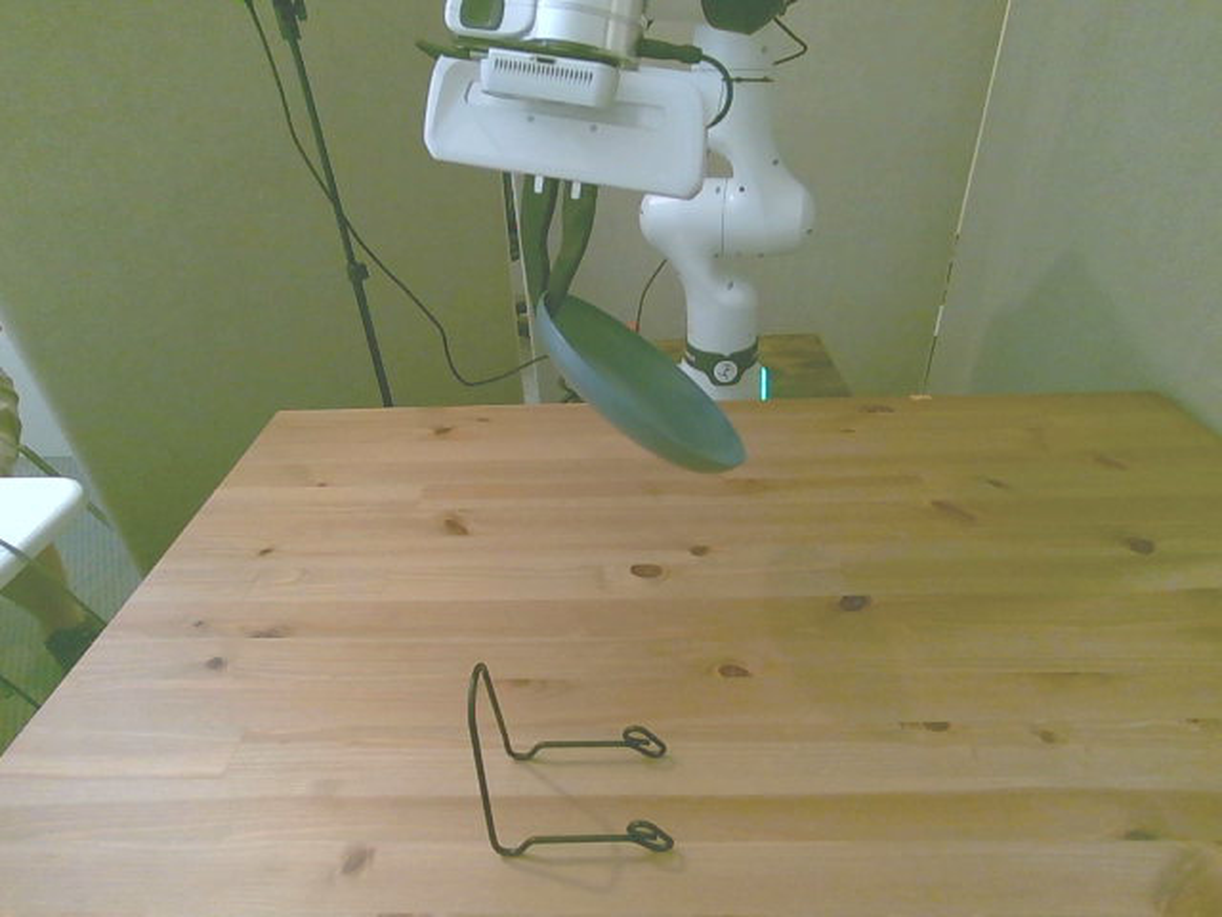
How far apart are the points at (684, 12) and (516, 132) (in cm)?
16.1
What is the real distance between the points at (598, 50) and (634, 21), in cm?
3.4
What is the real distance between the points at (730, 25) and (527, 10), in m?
0.163
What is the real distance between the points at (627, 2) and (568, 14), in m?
0.040
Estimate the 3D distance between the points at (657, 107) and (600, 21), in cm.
6.2
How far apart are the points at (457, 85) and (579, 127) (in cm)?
9.1
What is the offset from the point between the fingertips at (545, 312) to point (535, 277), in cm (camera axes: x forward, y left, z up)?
-1.7, 0.6, 2.2
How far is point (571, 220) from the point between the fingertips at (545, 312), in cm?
7.2
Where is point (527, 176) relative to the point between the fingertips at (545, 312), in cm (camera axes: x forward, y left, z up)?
-3.6, 0.9, 9.0
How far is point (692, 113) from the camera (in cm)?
49.0
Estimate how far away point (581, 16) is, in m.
0.466
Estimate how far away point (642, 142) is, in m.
0.502
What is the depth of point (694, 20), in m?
0.555
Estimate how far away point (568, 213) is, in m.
0.531
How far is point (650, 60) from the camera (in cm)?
50.0
